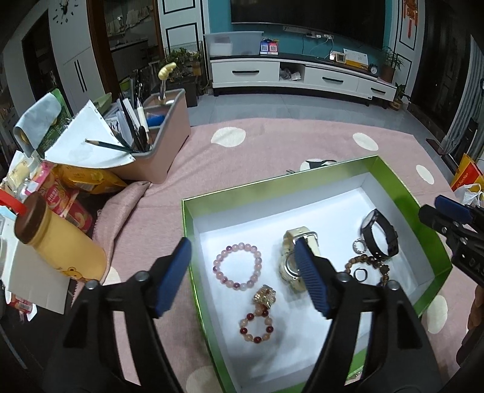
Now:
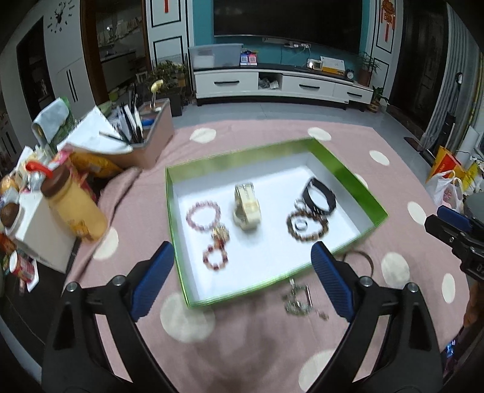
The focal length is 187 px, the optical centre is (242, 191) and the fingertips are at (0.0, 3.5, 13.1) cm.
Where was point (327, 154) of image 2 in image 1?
[392, 177]
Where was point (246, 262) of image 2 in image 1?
[295, 329]
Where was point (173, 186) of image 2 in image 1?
[193, 223]
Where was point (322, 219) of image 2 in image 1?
[382, 265]
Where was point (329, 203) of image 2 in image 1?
[389, 242]
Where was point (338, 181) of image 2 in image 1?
[399, 211]
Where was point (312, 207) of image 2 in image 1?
[374, 251]
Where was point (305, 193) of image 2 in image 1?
[367, 231]
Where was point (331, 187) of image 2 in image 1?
[392, 219]
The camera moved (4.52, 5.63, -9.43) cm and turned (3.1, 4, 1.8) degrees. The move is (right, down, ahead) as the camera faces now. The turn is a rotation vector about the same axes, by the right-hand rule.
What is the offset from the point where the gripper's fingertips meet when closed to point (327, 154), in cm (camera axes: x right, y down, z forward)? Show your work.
In image 1: (392, 177)
Lens distortion: too large to triangulate
Estimated depth: about 30.4 cm
Right of the camera: about 15.4 cm
Down from the camera: about -6.7 cm
From the fingertips = (right, down, depth) - fingertips = (15.4, -6.7, 30.4) - (0.0, 3.5, 13.1) = (15.4, -10.2, 17.3) cm
Between the fingers? no
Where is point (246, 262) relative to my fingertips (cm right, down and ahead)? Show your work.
In image 1: (295, 329)
Lens distortion: too large to triangulate
Estimated depth: about 24.1 cm
Right of the camera: about 0.6 cm
Down from the camera: about 9.6 cm
From the fingertips = (right, down, depth) - fingertips = (0.6, 9.6, 24.1) - (0.0, 3.5, 13.1) = (0.6, 6.1, 11.0) cm
Between the fingers? no
